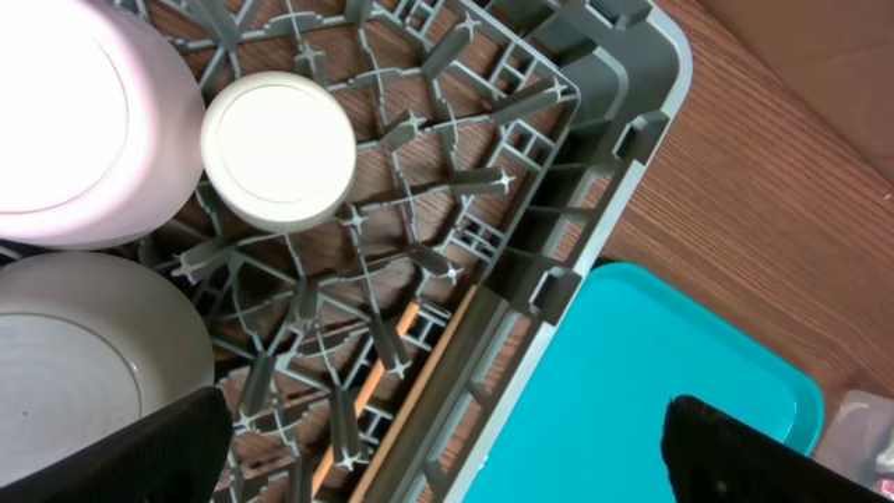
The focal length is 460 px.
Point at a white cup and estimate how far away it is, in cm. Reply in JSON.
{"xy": [277, 151], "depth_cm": 17.2}
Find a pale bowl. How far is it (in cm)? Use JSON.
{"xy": [78, 119], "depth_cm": 17.1}
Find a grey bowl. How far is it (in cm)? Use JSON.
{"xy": [84, 358], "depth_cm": 18.1}
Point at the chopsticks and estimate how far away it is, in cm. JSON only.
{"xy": [432, 366], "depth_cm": 30.0}
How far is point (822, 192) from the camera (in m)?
0.404
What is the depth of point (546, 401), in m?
0.352
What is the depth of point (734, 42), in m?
0.361
